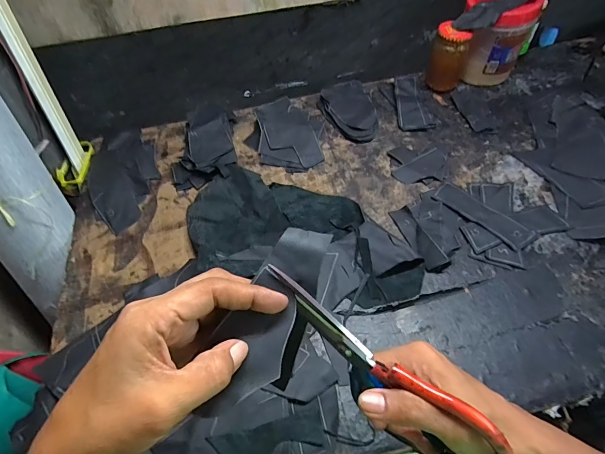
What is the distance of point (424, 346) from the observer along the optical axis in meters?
0.256

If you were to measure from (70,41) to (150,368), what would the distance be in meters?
0.673

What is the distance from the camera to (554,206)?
525 millimetres

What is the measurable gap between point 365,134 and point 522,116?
0.286m

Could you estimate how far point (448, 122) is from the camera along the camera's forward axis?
651 mm

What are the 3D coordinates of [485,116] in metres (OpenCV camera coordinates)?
(0.332, -0.201, 0.651)

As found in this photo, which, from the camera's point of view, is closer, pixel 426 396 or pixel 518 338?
pixel 426 396

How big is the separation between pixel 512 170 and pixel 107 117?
76.0 cm

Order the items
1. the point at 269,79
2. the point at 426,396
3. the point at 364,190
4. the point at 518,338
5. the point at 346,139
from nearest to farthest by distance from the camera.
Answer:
the point at 426,396
the point at 518,338
the point at 364,190
the point at 346,139
the point at 269,79

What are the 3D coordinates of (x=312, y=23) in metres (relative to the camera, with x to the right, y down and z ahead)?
(0.019, -0.374, 0.662)

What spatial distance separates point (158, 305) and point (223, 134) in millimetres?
497

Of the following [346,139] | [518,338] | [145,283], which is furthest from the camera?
[346,139]

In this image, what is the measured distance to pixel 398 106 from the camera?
664mm

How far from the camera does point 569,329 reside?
420 millimetres

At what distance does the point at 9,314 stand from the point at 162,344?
2.174 ft

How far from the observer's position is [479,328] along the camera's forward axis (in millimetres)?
429

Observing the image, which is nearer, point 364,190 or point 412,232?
point 412,232

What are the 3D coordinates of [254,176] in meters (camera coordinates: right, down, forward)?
(-0.077, -0.081, 0.577)

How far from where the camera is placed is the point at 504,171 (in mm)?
577

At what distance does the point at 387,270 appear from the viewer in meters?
0.468

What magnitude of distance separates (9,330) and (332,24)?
0.806 m

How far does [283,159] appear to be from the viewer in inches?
24.23

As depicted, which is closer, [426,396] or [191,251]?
[426,396]
